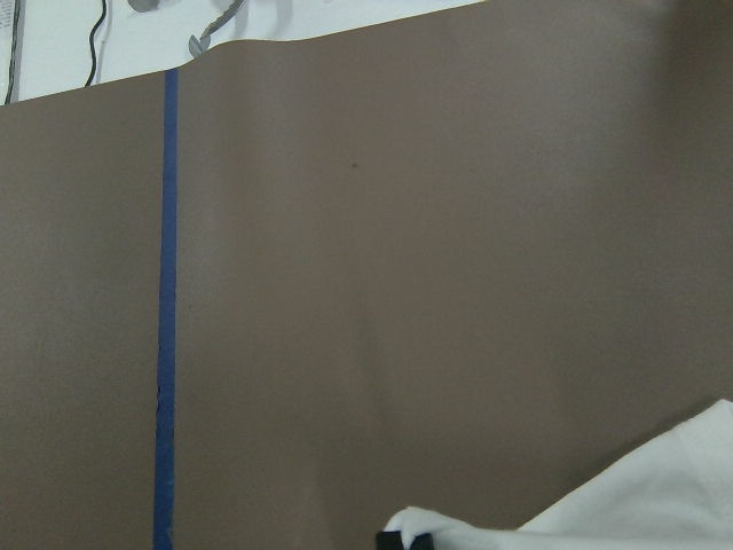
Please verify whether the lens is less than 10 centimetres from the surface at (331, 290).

No

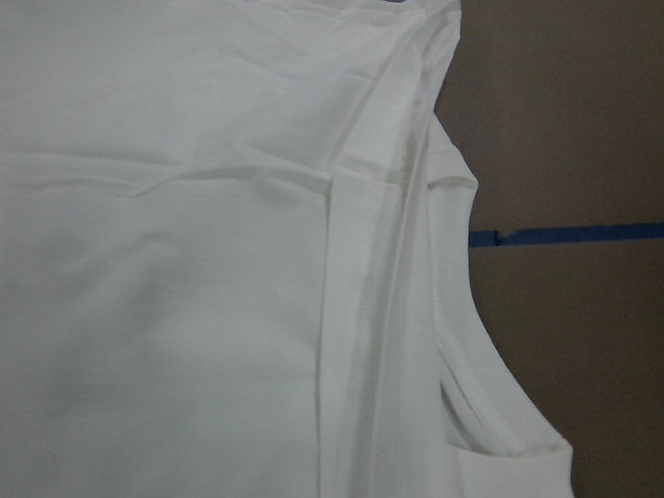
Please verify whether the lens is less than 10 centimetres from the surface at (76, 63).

No

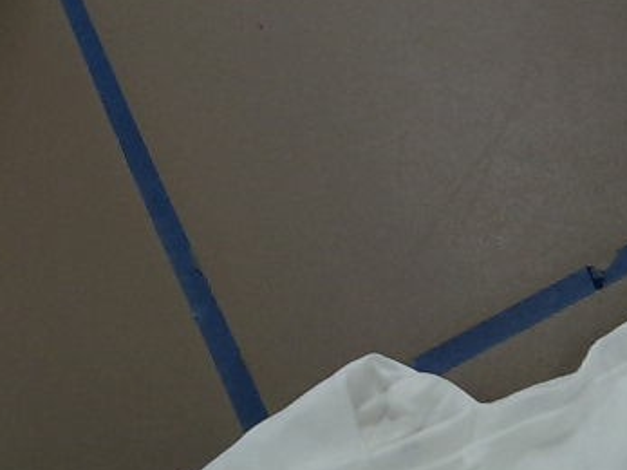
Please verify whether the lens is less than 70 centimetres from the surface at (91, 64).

Yes

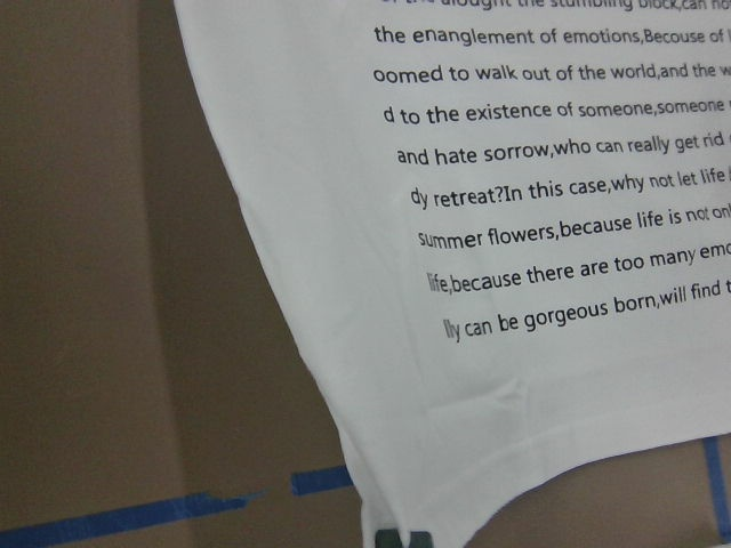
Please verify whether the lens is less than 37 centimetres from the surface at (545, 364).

Yes

